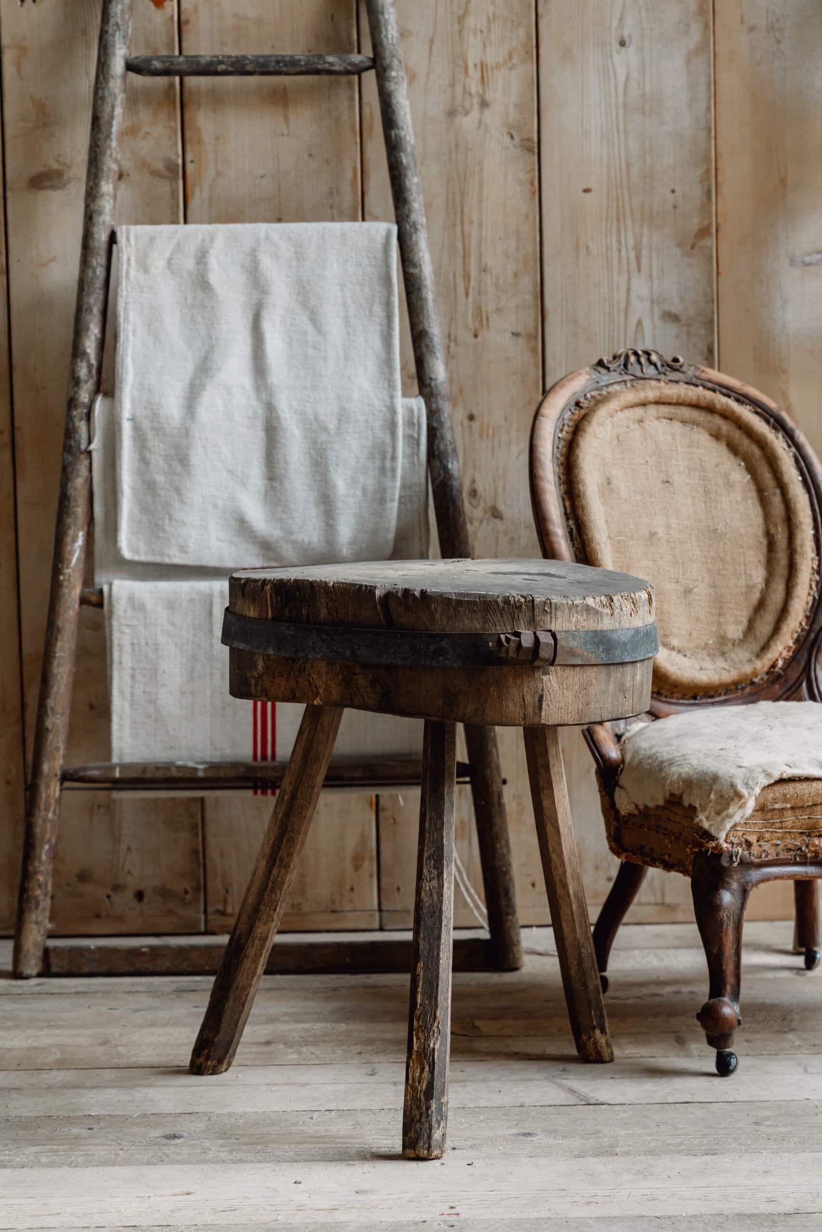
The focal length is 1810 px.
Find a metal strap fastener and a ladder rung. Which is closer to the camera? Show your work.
Metal strap fastener: pixel (440, 645), depth ≈ 212.6 cm
Ladder rung: pixel (243, 773), depth ≈ 281.4 cm
Comparison: 212.6 < 281.4
Closer: metal strap fastener
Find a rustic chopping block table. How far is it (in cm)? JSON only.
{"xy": [443, 684], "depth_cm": 214.2}
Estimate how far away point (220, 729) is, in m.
2.855
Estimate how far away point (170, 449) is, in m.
2.846
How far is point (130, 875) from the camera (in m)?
3.111
